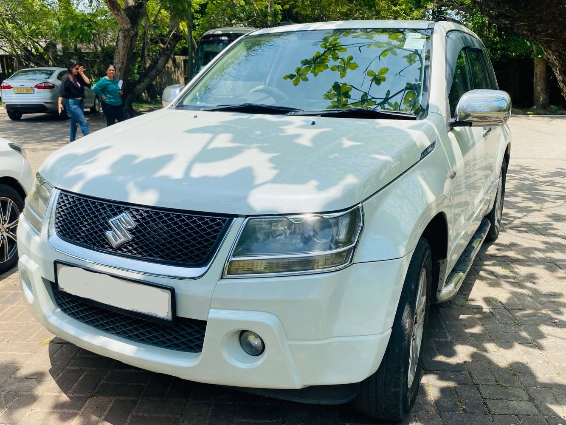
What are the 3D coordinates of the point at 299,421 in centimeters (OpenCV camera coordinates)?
(8, 106, 280)

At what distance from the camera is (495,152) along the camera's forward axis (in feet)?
15.8

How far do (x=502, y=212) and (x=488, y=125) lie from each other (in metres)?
3.60

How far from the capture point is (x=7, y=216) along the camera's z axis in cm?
461

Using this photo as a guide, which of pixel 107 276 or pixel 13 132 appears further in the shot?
pixel 13 132

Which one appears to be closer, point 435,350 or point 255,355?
point 255,355

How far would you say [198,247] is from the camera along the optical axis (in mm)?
2324

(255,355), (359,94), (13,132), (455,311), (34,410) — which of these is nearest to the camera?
(255,355)

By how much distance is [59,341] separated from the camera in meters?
3.54

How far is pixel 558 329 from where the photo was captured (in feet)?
12.8

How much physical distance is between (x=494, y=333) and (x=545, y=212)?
401 centimetres

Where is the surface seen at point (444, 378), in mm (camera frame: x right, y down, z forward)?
(951, 975, 3236)

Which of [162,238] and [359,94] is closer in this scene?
[162,238]

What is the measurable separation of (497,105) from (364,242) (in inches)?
57.0

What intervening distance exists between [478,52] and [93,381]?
4156mm

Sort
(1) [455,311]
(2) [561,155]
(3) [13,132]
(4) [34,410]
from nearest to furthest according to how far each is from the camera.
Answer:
(4) [34,410] → (1) [455,311] → (2) [561,155] → (3) [13,132]

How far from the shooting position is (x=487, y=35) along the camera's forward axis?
79.0 ft

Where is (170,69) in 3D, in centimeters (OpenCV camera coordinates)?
(-557, -705, 2725)

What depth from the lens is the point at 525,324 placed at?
13.0ft

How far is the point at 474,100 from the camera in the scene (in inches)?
126

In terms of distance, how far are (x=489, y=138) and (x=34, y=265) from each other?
3460 mm

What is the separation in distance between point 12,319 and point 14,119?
1581 centimetres

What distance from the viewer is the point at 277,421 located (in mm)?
2797
